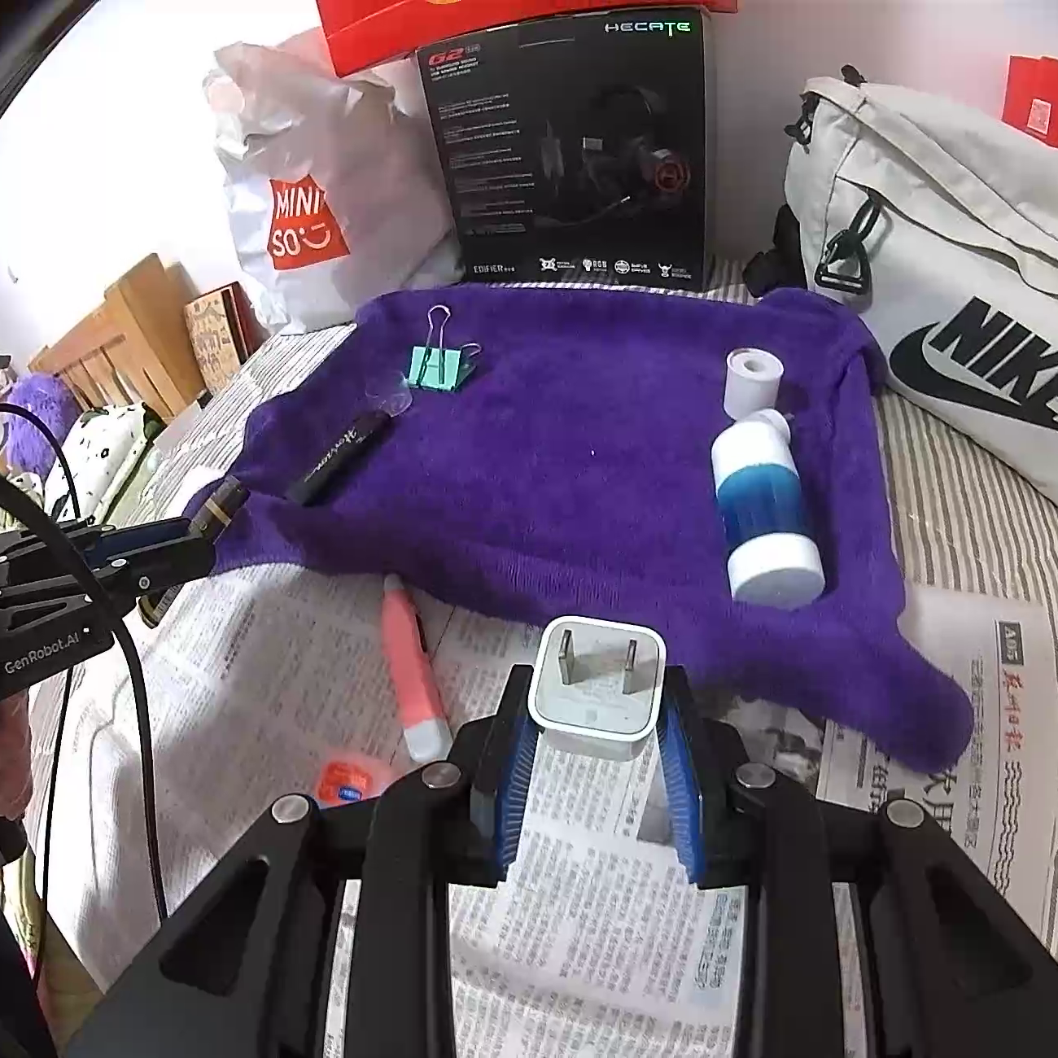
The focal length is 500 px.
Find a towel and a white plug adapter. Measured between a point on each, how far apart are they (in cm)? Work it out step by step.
Towel: at (588, 471), depth ≈ 24.1 cm
White plug adapter: at (598, 688), depth ≈ 10.3 cm
Difference across the image ≈ 6.9 cm
Depth difference = 24.1 - 10.3 = 13.8 cm
Total distance = sqrt(difference across the image^2 + depth difference^2) = sqrt(6.9^2 + 13.8^2) = 15.4 cm
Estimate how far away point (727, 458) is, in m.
0.201
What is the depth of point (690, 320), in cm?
27.8
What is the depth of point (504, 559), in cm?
17.6
